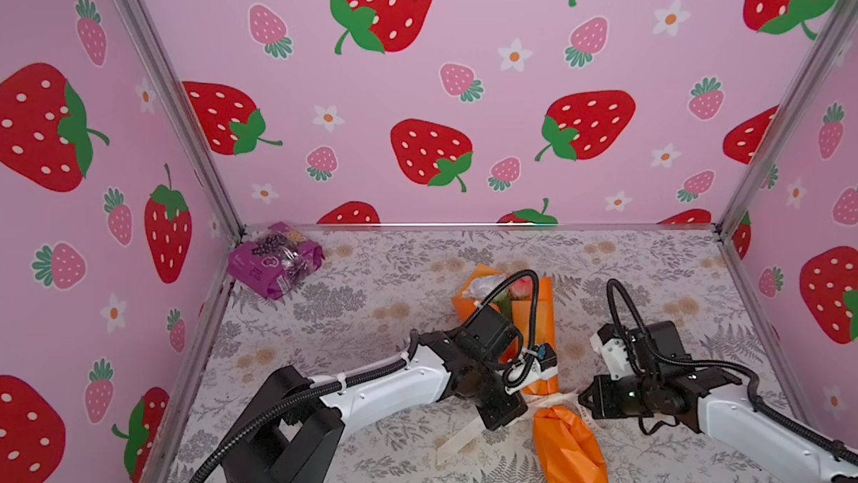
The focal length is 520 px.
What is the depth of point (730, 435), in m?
0.587
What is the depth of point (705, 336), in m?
1.053
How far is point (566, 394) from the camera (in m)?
0.889
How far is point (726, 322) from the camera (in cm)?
107.2
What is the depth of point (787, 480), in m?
0.518
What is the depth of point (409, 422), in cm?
93.1
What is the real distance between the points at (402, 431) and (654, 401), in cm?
43.4
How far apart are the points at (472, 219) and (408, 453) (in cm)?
60.1
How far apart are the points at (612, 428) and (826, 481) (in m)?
0.471
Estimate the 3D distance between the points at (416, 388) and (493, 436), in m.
0.369
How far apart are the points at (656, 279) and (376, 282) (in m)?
0.623
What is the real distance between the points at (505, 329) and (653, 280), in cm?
56.9
